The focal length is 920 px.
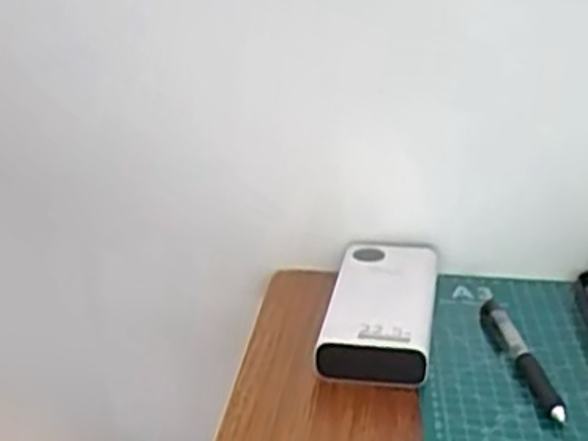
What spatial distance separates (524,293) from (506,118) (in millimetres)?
126

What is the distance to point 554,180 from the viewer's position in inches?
30.94

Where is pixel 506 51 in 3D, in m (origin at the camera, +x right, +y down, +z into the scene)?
(0.115, -0.092, 0.511)

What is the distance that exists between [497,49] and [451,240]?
1.332 ft

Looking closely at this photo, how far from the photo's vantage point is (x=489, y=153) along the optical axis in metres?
0.73

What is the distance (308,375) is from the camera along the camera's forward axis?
55.0 cm

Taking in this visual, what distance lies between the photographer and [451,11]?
48.6 centimetres

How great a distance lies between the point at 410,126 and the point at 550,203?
0.18 meters

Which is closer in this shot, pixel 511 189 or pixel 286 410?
pixel 286 410

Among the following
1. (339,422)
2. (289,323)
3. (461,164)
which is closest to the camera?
(339,422)

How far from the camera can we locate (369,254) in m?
0.66

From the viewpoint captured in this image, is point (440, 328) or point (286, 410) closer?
point (286, 410)

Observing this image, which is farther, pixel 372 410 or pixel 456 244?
pixel 456 244

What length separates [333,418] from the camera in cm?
51.6

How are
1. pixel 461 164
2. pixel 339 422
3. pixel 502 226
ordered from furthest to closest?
pixel 502 226 → pixel 461 164 → pixel 339 422

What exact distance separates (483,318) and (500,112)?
0.467 ft

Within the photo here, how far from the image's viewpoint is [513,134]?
69.0 centimetres

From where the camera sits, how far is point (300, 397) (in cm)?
53.0

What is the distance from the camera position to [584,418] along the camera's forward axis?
519mm

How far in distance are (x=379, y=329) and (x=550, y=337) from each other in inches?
5.26

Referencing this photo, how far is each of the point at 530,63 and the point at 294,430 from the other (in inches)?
9.85

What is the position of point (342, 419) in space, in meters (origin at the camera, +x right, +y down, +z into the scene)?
(0.028, 0.112, 0.514)

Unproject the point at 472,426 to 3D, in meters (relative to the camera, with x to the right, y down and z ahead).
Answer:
(0.098, 0.113, 0.504)
